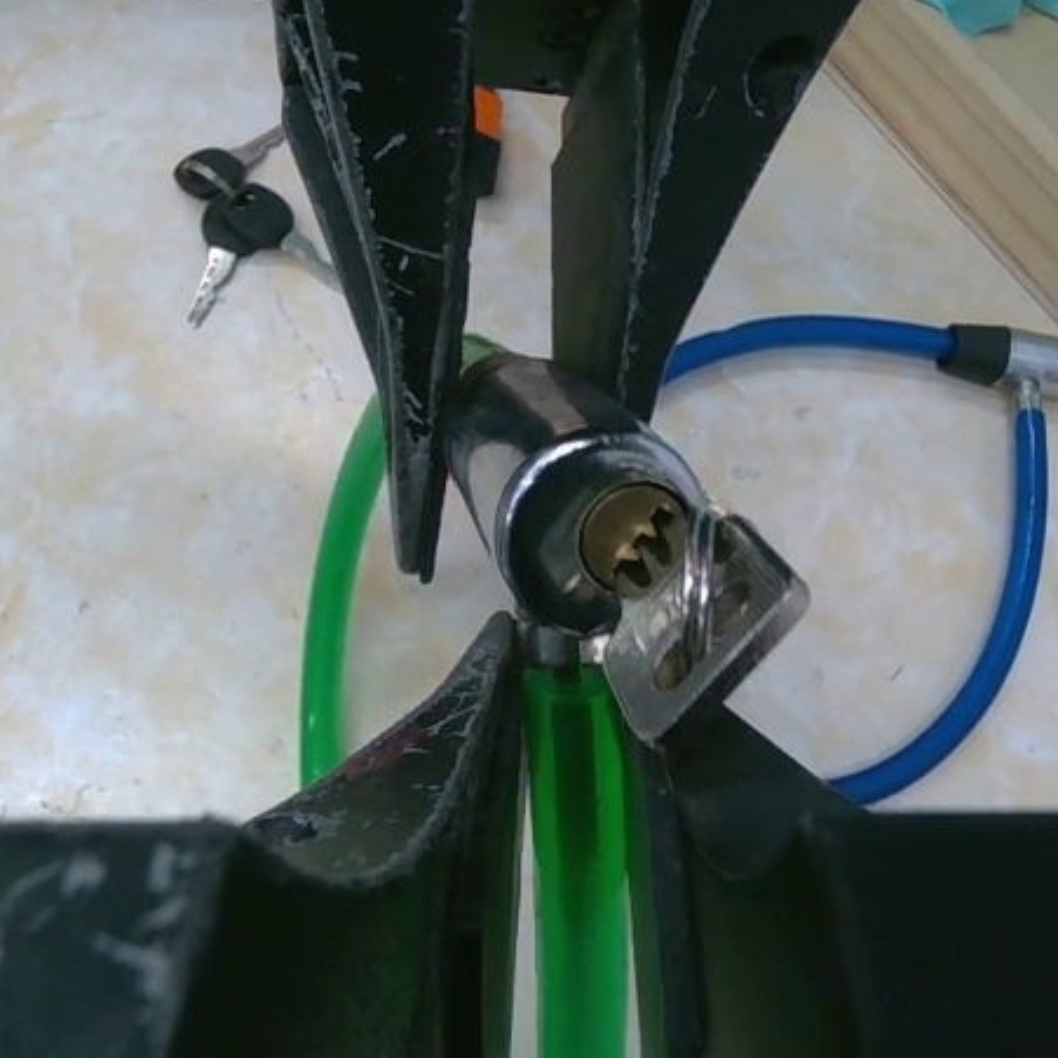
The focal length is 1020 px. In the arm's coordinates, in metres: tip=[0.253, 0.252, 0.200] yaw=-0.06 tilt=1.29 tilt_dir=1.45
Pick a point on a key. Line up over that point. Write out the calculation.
Key: pixel (212, 172)
Where the gripper would land: (583, 641)
Offset right in the image: about -0.102 m
Offset up in the image: about 0.214 m
Image right, in the arm's axes = (cos(yaw), sin(yaw)) = (cos(-0.06), sin(-0.06)) = (0.998, -0.060)
Image up, in the arm's axes = (-sin(yaw), cos(yaw)) = (0.060, 0.998)
Move = offset right * image right + offset up * image up = -0.102 * (0.998, -0.060) + 0.214 * (0.060, 0.998) = (-0.089, 0.220) m
Target = tip + move = (0.253, 0.252) + (-0.089, 0.220) = (0.164, 0.472) m
Distance to move = sqrt((-0.089)^2 + 0.220^2) = 0.237 m
Lined up to begin with (within 0.02 m)? 0.237 >= 0.02, so no
